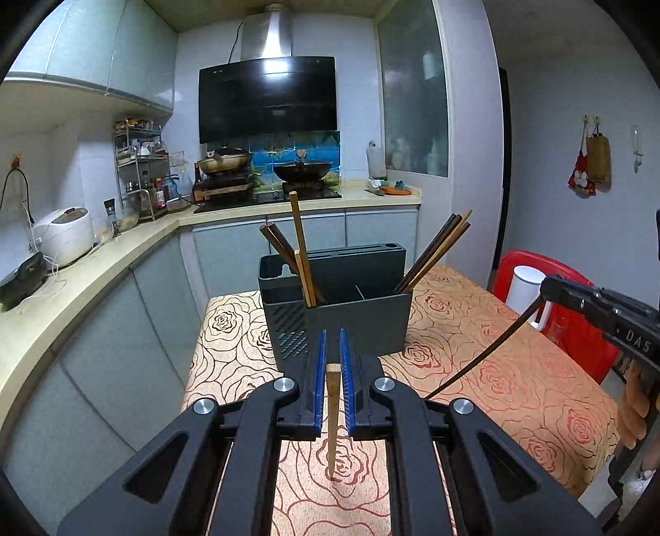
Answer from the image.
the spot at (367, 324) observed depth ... 0.354 meters
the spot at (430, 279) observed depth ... 0.622 meters
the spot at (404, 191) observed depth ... 1.235 meters
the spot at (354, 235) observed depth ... 1.215 meters
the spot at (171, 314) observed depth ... 0.916 meters
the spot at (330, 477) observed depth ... 0.210 meters
